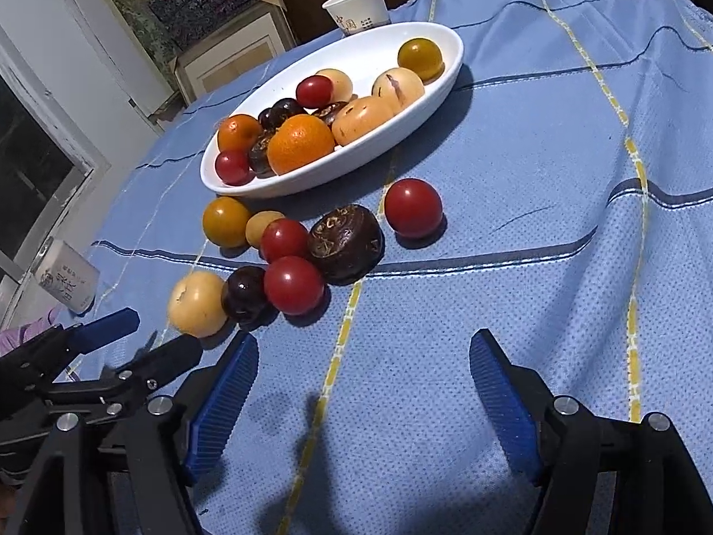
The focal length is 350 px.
| true width of the small red tomato at <294, 286> | 31 mm |
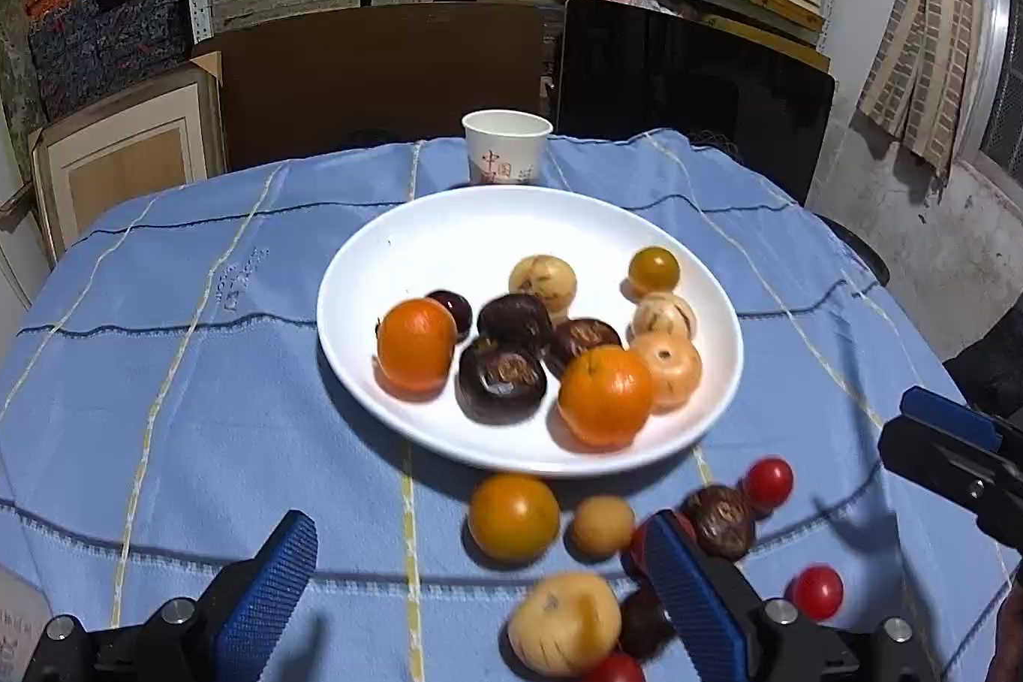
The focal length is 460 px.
| true width of the tangerine at <604, 399> | 44 mm |
